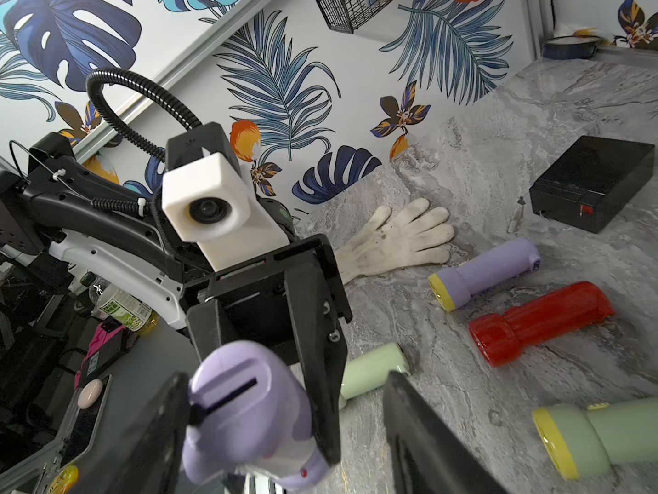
(1) How far off are the gripper fingertips from the red flashlight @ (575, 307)? Round it. Answer in a sentence.
Solution: I estimate 14 inches.
